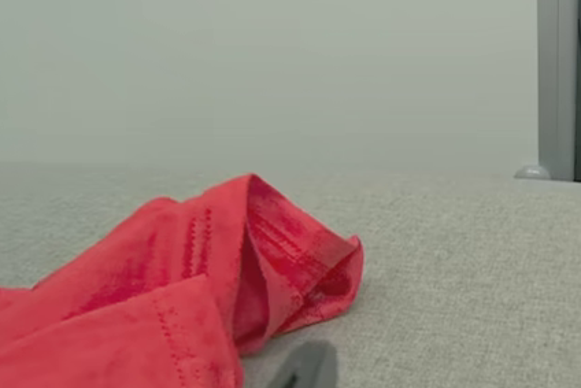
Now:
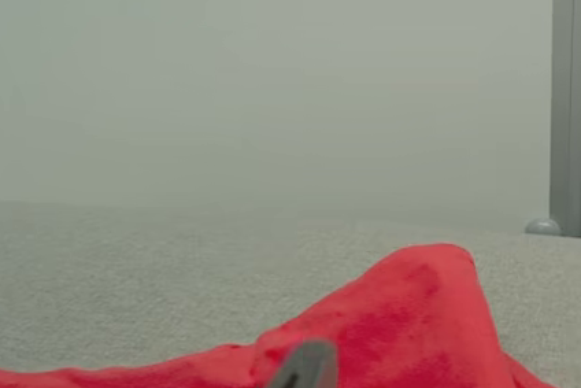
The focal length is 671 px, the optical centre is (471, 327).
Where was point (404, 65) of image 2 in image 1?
[382, 5]
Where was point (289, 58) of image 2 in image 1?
[260, 2]
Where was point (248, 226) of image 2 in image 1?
[217, 178]
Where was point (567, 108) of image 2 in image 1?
[554, 48]
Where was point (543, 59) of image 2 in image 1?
out of view
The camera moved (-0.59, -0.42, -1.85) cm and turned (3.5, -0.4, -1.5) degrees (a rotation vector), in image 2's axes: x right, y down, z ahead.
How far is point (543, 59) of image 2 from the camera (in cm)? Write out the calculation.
Same point in image 1: out of view, so can't triangulate
Estimated depth ≈ 60.5 cm
